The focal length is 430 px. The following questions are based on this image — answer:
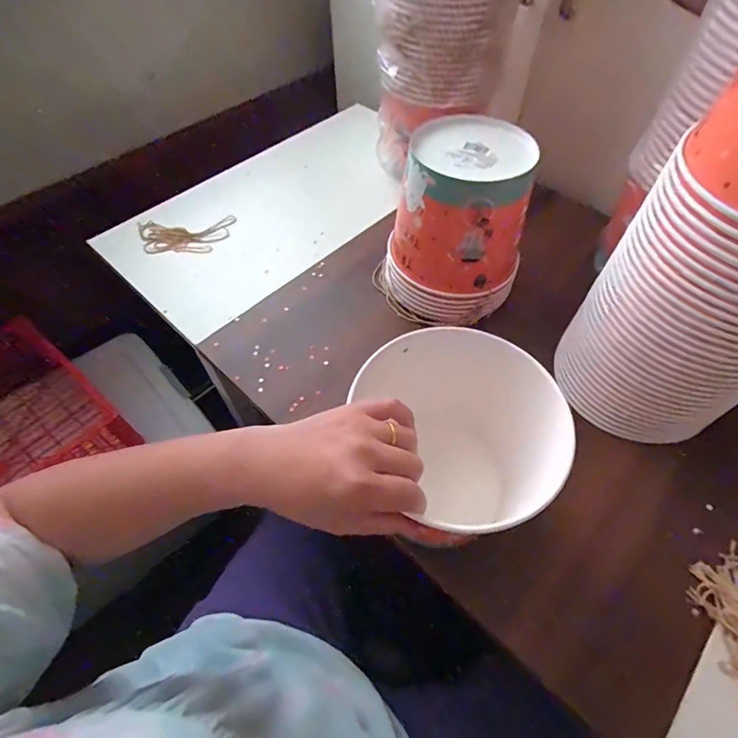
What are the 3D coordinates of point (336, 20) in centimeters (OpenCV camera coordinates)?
(-7.0, -75.5, 93.1)

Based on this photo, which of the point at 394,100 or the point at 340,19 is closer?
the point at 394,100

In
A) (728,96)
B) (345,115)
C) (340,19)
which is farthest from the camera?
(340,19)

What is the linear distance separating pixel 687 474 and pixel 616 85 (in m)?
0.65

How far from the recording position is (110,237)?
627 millimetres

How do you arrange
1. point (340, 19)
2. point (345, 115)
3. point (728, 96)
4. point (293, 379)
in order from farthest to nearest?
point (340, 19) → point (345, 115) → point (293, 379) → point (728, 96)

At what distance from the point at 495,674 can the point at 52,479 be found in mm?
461

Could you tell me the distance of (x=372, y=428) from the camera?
285 millimetres

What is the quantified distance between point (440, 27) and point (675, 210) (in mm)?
380

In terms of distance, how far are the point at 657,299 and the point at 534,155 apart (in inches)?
7.27

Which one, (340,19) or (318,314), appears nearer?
(318,314)

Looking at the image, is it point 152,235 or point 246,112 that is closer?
point 152,235

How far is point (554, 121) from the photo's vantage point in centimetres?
73.3

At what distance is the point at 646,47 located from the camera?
0.68 metres

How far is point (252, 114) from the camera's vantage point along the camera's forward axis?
39.89 inches

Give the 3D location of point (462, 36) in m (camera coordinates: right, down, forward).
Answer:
(0.114, -0.403, 0.521)

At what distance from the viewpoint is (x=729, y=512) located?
405mm

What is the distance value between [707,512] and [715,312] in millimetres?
196

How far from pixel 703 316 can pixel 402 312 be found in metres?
0.30

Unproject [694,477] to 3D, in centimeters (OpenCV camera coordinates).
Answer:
(32.2, 10.8, 42.6)

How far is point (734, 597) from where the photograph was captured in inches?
13.92

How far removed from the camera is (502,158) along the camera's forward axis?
0.44m

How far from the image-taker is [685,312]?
359 millimetres
